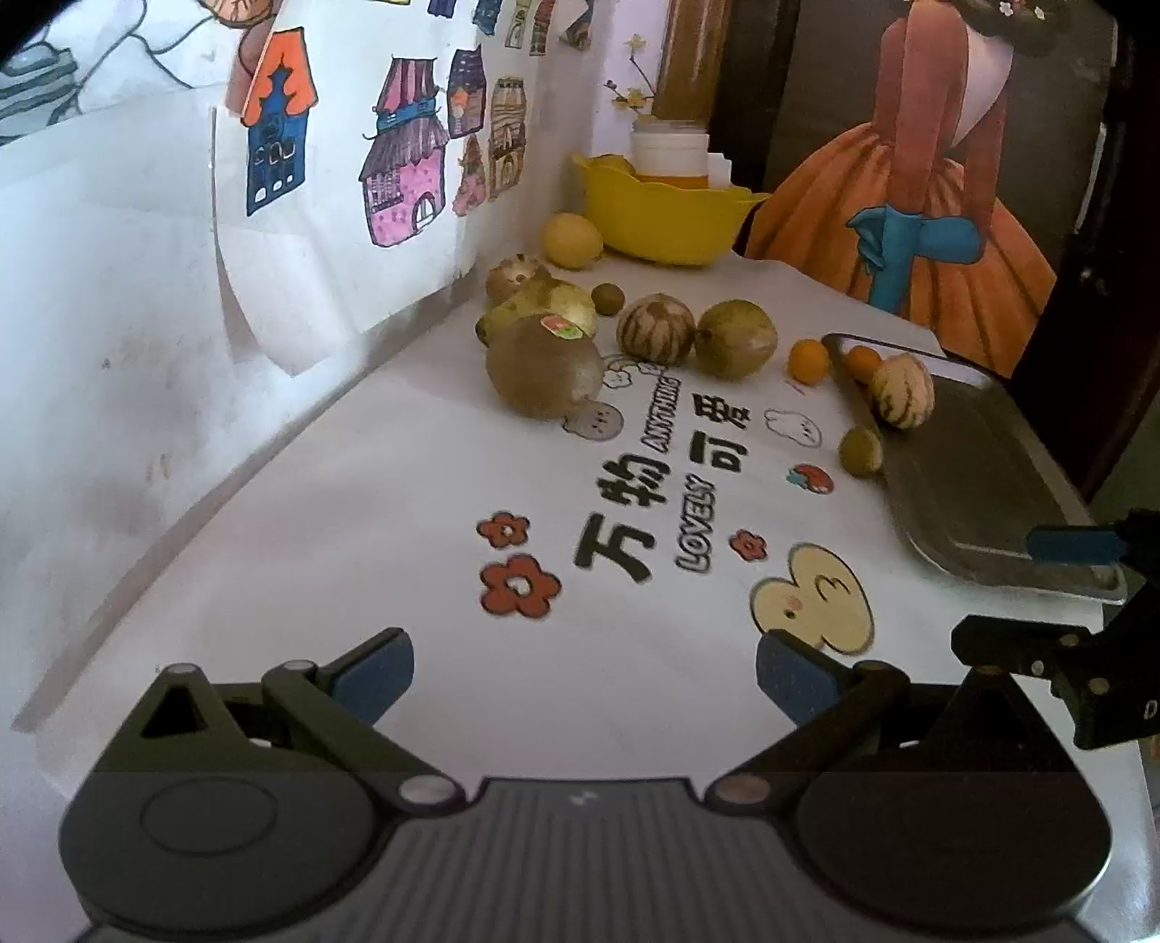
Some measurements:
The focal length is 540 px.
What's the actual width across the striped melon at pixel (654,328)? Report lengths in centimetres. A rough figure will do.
Approx. 5 cm.
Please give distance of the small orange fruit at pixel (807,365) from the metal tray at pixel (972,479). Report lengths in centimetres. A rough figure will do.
Approx. 15 cm.
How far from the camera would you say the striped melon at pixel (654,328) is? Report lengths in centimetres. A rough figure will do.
Approx. 34 cm.
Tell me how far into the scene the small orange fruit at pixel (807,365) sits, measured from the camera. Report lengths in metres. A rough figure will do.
Approx. 0.37 m.
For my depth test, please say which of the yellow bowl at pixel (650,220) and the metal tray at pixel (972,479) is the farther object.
The yellow bowl.
